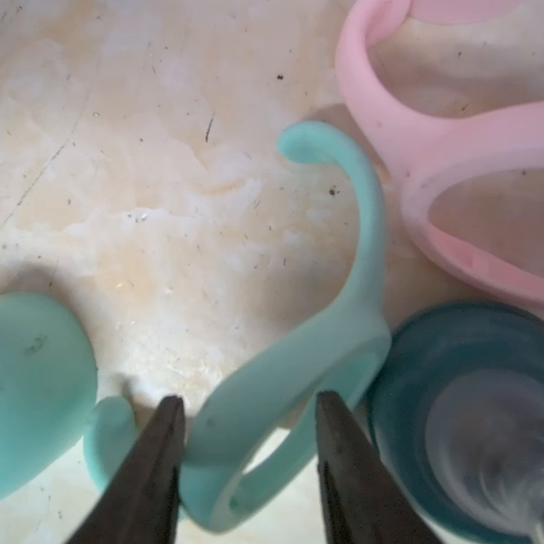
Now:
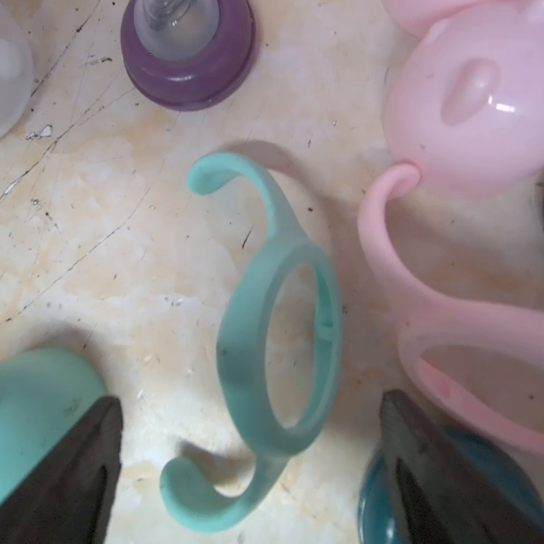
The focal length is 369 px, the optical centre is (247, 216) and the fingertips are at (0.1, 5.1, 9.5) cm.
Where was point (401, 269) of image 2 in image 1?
[389, 103]
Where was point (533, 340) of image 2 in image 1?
out of view
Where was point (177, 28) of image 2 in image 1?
out of view
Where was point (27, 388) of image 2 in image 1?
out of view
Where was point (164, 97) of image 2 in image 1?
out of view
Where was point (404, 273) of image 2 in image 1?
[393, 106]
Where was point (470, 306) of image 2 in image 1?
[488, 118]
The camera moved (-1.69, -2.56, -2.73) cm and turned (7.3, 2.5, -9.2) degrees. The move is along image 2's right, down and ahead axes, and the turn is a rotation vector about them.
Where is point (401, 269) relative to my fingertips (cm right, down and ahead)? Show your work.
In image 1: (389, 103)
Lens distortion: small, but non-square pixels can throw off triangulation
Depth ≈ 12.8 cm
Right of the camera = (x - centre x) * depth / focal length = (401 - 247) * 12.8 / 369 = 5.3 cm
Down from the camera = (y - centre y) * depth / focal length = (269 - 216) * 12.8 / 369 = 1.8 cm
From the fingertips = (right, down, depth) - fingertips = (5.3, 1.8, 12.8) - (0.1, 5.1, 9.5) = (5.2, -3.3, 3.3) cm
Between the fingers? no
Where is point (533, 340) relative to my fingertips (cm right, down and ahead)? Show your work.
In image 1: out of view, so can't triangulate
Depth ≈ 9.7 cm
Right of the camera ≈ 7.5 cm
Down from the camera ≈ 3.1 cm
From the fingertips = (right, down, depth) - fingertips = (7.5, 3.1, 9.7) - (0.1, 5.1, 9.5) = (7.4, -2.0, 0.2) cm
Between the fingers? no
